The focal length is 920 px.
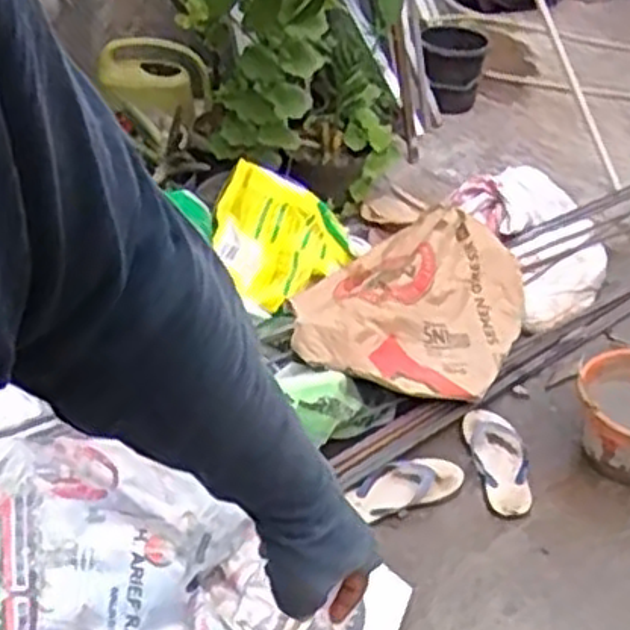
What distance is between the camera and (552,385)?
5.969ft

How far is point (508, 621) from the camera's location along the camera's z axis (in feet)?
4.607

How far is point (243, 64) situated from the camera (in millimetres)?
2125

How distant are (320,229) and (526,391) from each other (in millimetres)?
557

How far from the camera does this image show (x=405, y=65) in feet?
7.971

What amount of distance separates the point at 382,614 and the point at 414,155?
1.402 m

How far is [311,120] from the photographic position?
88.90 inches

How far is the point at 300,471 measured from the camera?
0.532m

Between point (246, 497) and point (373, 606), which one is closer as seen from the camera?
point (246, 497)

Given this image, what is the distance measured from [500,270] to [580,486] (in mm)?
504

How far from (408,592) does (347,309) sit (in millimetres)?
529

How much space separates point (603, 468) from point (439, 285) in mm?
506

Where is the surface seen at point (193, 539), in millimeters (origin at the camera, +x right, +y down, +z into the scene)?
(-176, 326, 1313)

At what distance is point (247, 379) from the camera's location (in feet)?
1.575

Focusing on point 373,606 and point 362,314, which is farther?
point 362,314

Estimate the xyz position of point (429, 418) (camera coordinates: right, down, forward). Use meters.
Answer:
(0.215, 0.195, 1.698)

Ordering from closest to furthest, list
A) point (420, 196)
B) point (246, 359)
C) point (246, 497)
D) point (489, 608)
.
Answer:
point (246, 359) → point (246, 497) → point (489, 608) → point (420, 196)

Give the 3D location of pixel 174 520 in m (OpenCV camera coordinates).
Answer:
(-0.201, 0.296, 1.308)

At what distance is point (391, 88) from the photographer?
2.480 meters

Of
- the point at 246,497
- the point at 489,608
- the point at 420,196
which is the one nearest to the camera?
the point at 246,497

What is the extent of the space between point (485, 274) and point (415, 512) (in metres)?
0.561

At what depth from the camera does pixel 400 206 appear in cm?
229.9

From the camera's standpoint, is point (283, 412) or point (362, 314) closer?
point (283, 412)
